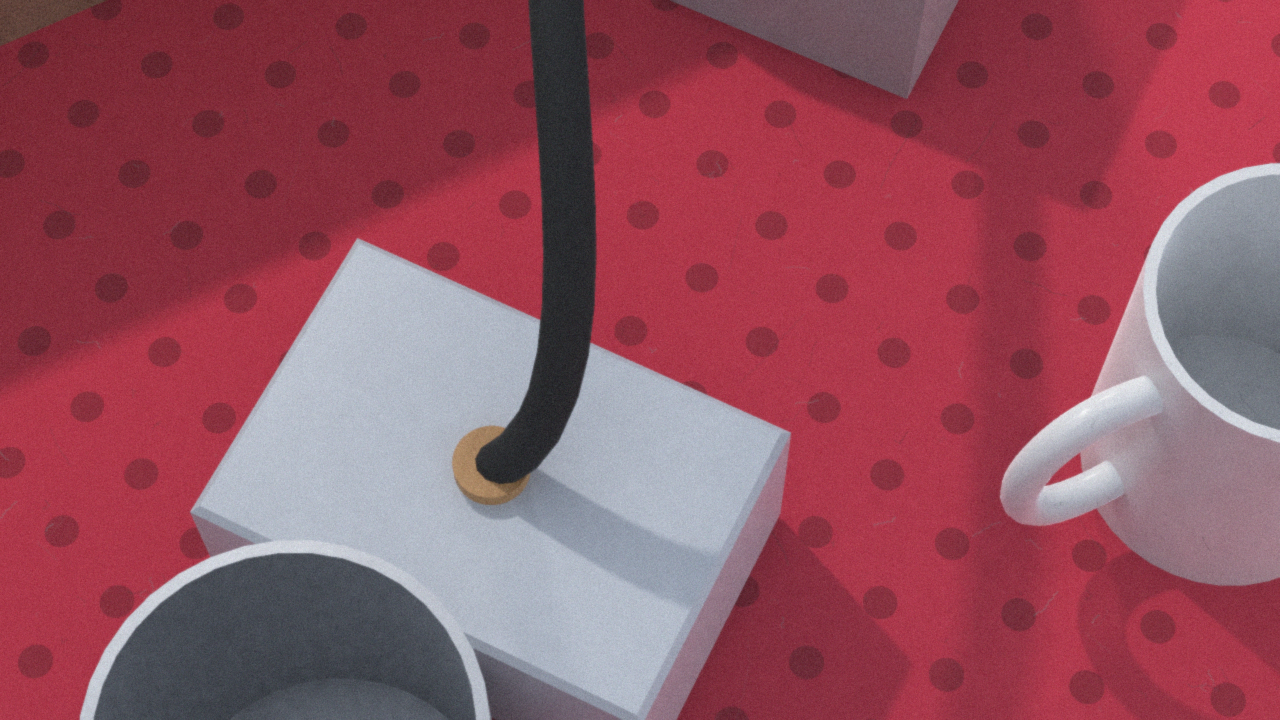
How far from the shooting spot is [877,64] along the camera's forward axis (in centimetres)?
71.7

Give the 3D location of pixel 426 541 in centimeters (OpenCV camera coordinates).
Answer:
(-5.2, 4.4, 60.7)

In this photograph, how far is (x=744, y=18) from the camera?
729mm

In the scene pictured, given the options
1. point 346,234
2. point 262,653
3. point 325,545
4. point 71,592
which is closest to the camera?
point 325,545

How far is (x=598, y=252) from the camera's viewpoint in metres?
0.707

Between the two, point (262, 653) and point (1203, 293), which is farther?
point (1203, 293)

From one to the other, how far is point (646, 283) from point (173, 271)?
5.27 inches

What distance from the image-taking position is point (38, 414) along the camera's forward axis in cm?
68.6

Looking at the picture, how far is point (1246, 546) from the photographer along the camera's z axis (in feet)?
2.092

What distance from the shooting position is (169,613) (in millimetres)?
568

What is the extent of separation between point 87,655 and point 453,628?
0.477ft

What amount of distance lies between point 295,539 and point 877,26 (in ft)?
0.735

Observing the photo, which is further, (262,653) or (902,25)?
(902,25)

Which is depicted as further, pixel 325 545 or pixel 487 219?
pixel 487 219

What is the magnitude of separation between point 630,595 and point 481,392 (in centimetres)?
6.5

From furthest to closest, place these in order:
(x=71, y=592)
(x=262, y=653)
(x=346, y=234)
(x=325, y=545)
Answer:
(x=346, y=234)
(x=71, y=592)
(x=262, y=653)
(x=325, y=545)

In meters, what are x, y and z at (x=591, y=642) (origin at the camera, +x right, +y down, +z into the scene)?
(-0.012, 0.068, 0.596)

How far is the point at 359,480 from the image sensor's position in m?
0.614

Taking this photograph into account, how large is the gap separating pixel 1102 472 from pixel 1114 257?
0.272ft

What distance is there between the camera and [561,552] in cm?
60.6

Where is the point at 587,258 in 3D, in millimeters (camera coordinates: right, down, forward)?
(-12, -23, 558)

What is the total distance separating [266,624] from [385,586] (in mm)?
49

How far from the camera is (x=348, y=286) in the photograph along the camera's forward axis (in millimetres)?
636
